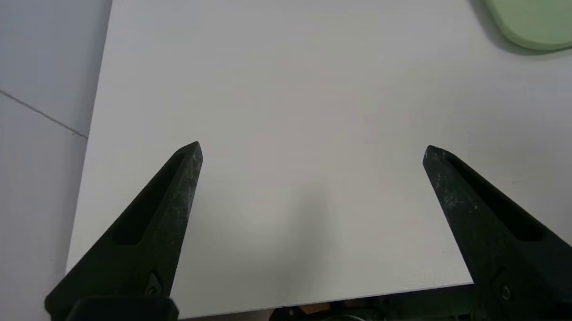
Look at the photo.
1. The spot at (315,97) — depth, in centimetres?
The camera is 28.5 cm from the spot at (315,97).
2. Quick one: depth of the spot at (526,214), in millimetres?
About 82 mm.
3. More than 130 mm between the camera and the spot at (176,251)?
No.
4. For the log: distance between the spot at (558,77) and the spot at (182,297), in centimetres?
Around 35.6 cm.
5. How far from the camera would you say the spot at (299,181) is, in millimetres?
Around 255 mm.
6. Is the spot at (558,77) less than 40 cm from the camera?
Yes.
